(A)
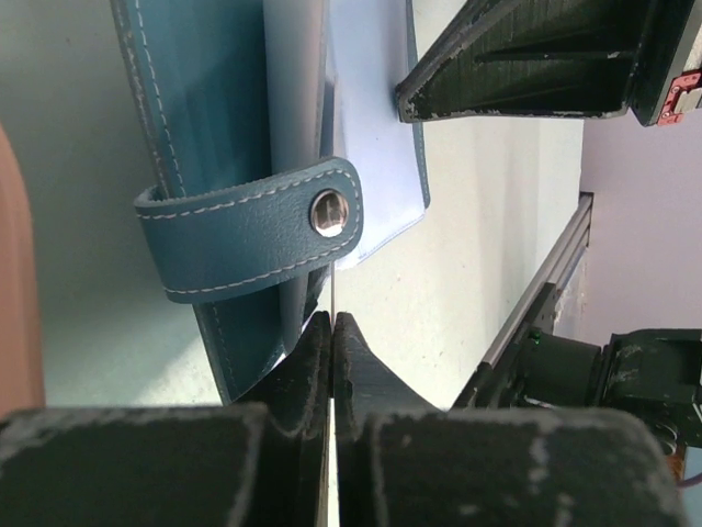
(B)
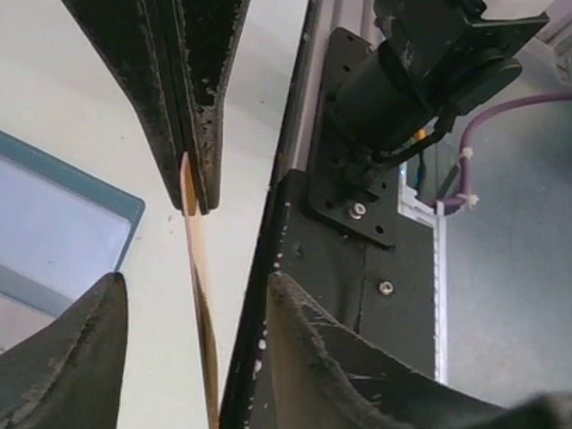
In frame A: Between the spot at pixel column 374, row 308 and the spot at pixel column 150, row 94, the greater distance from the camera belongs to the spot at pixel column 374, row 308.
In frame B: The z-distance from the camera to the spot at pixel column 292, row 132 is 17.3 inches.
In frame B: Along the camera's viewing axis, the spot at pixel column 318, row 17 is 20.6 inches out.
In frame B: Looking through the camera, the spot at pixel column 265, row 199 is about 15.7 inches away.
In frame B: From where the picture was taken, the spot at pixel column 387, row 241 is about 16.3 inches away.
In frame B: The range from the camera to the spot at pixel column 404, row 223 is 17.4 inches.
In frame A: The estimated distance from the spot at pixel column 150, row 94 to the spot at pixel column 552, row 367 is 16.0 inches.
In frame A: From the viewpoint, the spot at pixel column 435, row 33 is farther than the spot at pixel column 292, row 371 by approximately 5.4 inches.
